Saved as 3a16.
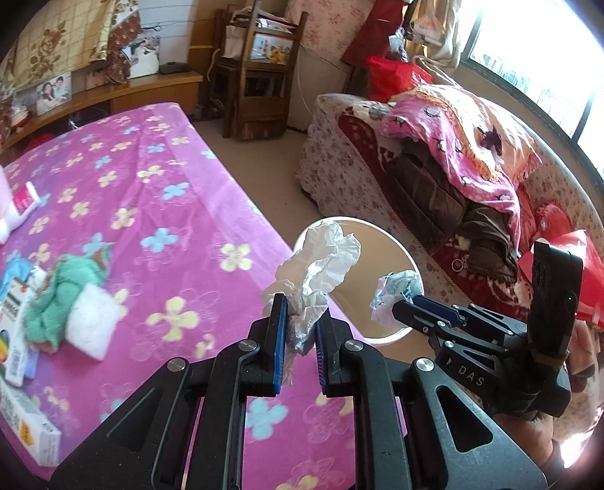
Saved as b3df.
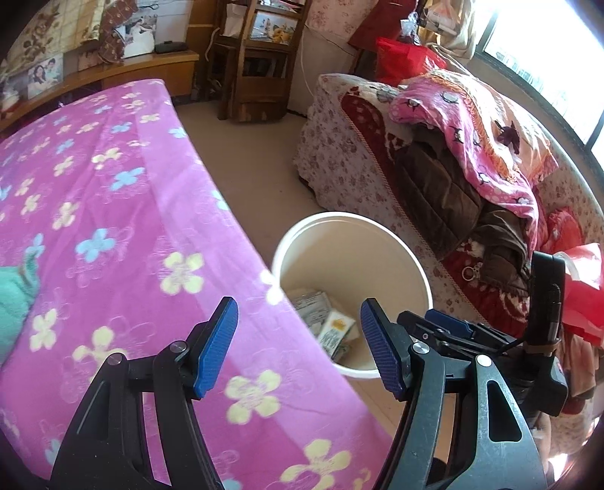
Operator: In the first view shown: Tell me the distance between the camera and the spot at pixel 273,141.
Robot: Relative to the camera, the spot at pixel 273,141 sits at a depth of 1407 mm.
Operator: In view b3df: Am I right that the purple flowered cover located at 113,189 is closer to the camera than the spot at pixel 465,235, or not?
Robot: Yep
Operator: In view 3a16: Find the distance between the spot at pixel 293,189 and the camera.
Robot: The range from the camera to the spot at pixel 293,189 is 1107 mm.
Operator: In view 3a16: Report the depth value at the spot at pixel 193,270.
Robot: The range from the camera to the spot at pixel 193,270 is 225 mm.
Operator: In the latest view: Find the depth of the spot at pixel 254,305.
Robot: The distance from the camera to the spot at pixel 254,305 is 169 mm.
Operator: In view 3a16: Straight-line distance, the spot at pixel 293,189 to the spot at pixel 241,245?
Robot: The estimated distance from the spot at pixel 241,245 to the spot at pixel 293,189 is 888 mm.
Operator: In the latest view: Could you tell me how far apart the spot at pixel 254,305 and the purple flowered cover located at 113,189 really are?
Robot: The real-world distance between the spot at pixel 254,305 and the purple flowered cover located at 113,189 is approximately 201 mm.
